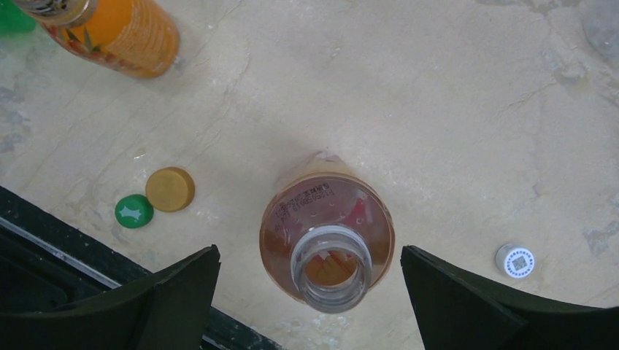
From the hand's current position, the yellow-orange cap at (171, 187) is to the left.
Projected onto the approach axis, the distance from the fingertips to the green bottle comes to 7.7 in.
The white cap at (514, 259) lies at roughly 11.3 in from the camera.
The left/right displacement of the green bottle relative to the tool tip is 9.4 in to the left.
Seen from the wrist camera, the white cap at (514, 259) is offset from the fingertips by 7.3 in to the right.
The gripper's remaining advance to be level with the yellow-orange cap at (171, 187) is 4.6 in.
